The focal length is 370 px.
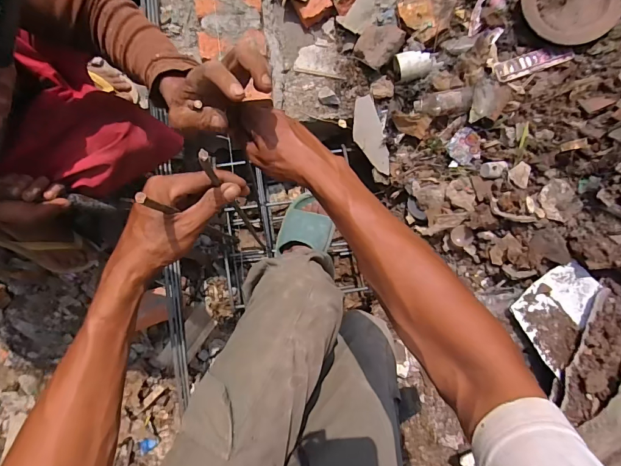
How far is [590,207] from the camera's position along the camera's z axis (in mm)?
648

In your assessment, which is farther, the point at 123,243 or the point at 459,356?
the point at 123,243

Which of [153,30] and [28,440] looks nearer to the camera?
[28,440]

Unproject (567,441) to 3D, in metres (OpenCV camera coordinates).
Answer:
(0.167, 0.136, 0.238)

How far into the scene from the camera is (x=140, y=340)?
87.3cm

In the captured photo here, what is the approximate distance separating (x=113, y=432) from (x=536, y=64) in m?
0.95

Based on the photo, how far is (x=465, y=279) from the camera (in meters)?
0.76

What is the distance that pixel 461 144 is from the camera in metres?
0.81

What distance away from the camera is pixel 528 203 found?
27.58 inches

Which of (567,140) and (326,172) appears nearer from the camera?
(326,172)

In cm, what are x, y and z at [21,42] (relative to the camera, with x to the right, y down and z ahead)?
(-46.0, -30.2, 58.9)

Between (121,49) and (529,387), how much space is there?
0.57 m

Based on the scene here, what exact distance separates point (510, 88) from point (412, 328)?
69.0 cm

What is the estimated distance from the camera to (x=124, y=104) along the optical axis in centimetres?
68.6

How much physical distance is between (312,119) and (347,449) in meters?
0.71

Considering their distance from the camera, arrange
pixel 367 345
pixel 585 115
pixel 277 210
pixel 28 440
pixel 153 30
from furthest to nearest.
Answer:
pixel 277 210 > pixel 585 115 > pixel 367 345 > pixel 153 30 > pixel 28 440

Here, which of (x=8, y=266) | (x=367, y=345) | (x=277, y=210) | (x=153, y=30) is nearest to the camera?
(x=153, y=30)

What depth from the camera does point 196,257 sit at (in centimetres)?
100.5

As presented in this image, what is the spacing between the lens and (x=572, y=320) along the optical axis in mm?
651

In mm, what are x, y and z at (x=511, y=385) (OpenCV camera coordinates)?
(154, 117, 279)

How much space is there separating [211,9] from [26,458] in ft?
2.91

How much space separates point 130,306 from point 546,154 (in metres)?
0.77

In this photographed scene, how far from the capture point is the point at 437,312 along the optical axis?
1.041 feet
